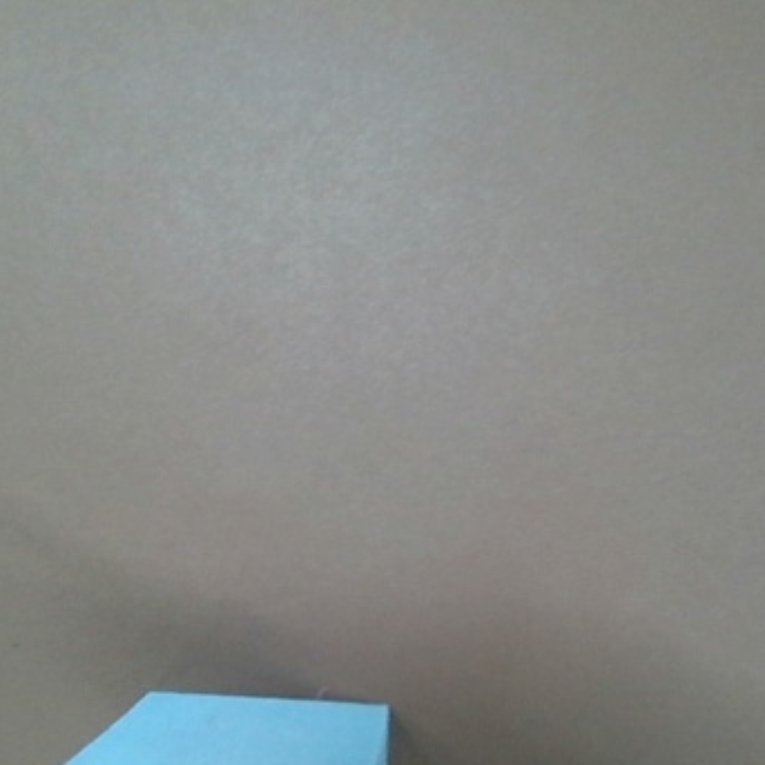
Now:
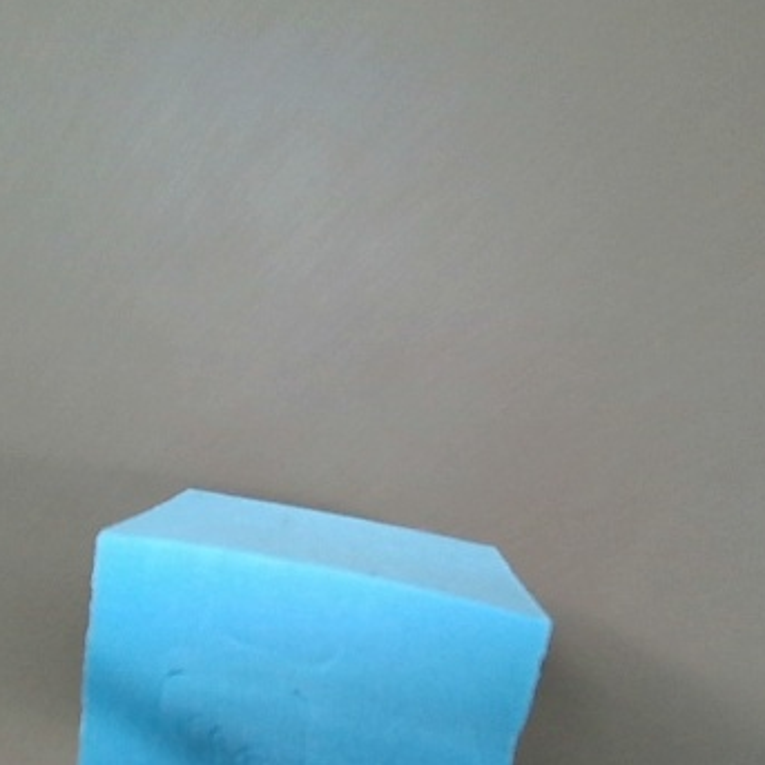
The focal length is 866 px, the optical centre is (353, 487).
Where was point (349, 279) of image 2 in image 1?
[354, 365]
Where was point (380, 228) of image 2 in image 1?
[383, 319]
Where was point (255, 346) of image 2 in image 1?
[269, 424]
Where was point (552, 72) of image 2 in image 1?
[542, 177]
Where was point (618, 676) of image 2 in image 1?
[598, 734]
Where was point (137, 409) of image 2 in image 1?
[163, 479]
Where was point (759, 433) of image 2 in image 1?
[735, 511]
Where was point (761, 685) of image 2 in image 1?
[735, 748]
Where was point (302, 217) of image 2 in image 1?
[312, 308]
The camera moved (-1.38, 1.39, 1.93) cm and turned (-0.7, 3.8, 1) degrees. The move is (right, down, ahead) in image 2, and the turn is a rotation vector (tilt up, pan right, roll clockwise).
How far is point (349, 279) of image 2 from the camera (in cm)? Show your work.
Match in image 1: (354, 365)
Lens distortion: small
Without the rotation = (354, 365) rotated by (0.7, -3.8, -1) degrees = (294, 354)
Disparity in y = 354 - 279 = 75 px
Pixels from centre = 354 - 487 = -133 px
Depth = (focal length * move down - pixels from centre * move ahead) / disparity = (866 * 1.39 - (-133) * 1.93) / 75 = (1203.74 - (-256.69)) / 75 = 1460.43 / 75 = 19.5 cm
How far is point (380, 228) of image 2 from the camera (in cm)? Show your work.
Match in image 1: (383, 319)
Lens distortion: small
Without the rotation = (383, 319) rotated by (0.7, -3.8, -1) degrees = (323, 308)
Disparity in y = 308 - 228 = 80 px
Pixels from centre = 308 - 487 = -179 px
Depth = (focal length * move down - pixels from centre * move ahead) / disparity = (866 * 1.39 - (-179) * 1.93) / 80 = (1203.74 - (-345.47)) / 80 = 1549.21 / 80 = 19.4 cm
